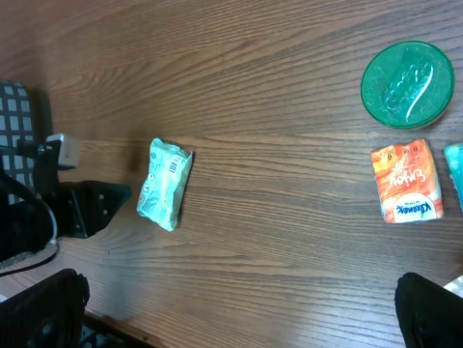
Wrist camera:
**Question:** Which direction, left or right, is a sideways-moving arm going if it passes over the green packet at 160,197 before the green-lidded jar? Format: JSON
**Answer:** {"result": "right"}

**Question:** If they were matching objects, which would take up more pixels in this wrist-camera shot, the green packet at 160,197 or the green-lidded jar? Format: JSON
**Answer:** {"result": "the green-lidded jar"}

**Question:** If a loop walks image rows from top to bottom, which of the green-lidded jar or the green packet at 160,197 does it hit last? Format: JSON
**Answer:** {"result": "the green packet"}

**Question:** In the camera's image, would moving the green-lidded jar straight to the right head it toward the green packet at 160,197? Format: JSON
**Answer:** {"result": "no"}

**Question:** Measuring distance in pixels from the image's bottom edge, which of the green-lidded jar or the green packet at 160,197 is closer? Format: JSON
**Answer:** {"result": "the green packet"}

**Question:** If the green packet at 160,197 and the green-lidded jar swapped places, would the green packet at 160,197 end up farther from the camera than it is now? Format: JSON
**Answer:** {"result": "no"}

